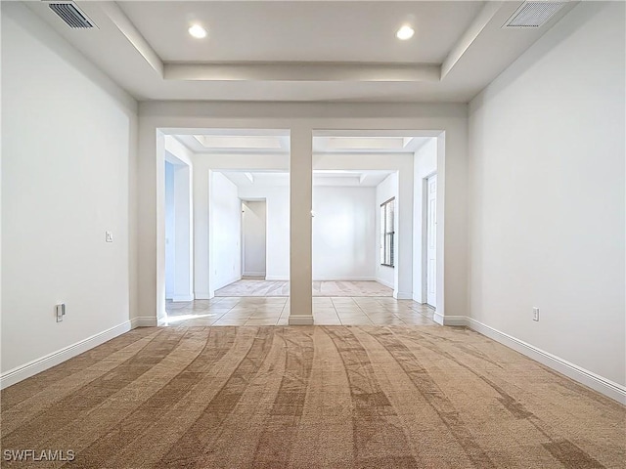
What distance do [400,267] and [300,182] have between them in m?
3.27

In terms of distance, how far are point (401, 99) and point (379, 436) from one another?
376 cm

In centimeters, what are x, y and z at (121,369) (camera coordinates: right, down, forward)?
(-151, 107, 292)

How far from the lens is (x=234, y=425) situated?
1.98m

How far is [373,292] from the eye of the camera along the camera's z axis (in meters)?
8.05

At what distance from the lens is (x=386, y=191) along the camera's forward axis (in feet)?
31.9

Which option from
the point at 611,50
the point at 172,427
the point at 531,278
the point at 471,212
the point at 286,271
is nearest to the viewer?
the point at 172,427

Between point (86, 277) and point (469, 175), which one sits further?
point (469, 175)

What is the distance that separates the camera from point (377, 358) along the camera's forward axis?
3221mm

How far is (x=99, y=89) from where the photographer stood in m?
3.71

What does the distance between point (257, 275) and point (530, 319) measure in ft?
33.0

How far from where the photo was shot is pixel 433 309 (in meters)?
5.88

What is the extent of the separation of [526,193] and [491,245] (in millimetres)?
809

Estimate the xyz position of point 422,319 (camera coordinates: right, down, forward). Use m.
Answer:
(1.49, 1.16, 5.06)

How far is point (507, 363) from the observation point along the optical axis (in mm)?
3062

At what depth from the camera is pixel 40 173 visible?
286 centimetres

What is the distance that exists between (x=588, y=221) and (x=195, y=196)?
6.06 m

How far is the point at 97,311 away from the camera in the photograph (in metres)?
3.66

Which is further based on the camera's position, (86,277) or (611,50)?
(86,277)

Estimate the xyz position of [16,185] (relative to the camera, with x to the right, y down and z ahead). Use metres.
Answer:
(-2.09, -0.35, 2.61)

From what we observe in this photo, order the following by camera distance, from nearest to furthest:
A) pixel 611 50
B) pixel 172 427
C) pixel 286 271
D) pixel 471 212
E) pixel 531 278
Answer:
1. pixel 172 427
2. pixel 611 50
3. pixel 531 278
4. pixel 471 212
5. pixel 286 271

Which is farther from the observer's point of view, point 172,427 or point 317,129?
point 317,129

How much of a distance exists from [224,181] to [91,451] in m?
7.97
